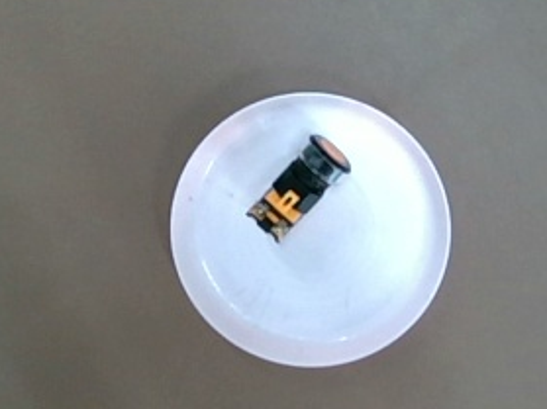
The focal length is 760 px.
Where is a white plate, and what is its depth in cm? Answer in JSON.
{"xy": [328, 296], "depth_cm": 51.6}
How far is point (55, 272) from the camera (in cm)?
53.8
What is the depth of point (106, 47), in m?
0.510
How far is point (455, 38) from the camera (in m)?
0.485
